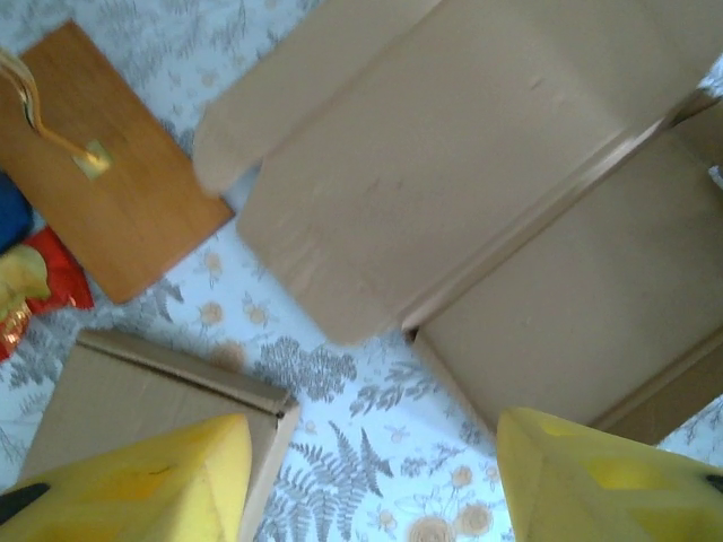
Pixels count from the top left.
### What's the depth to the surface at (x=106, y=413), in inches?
12.2 in

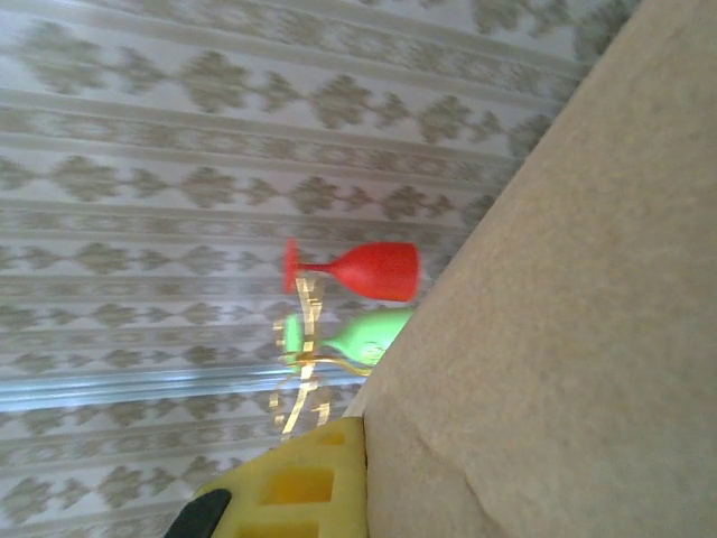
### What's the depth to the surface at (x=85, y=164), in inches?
19.1 in

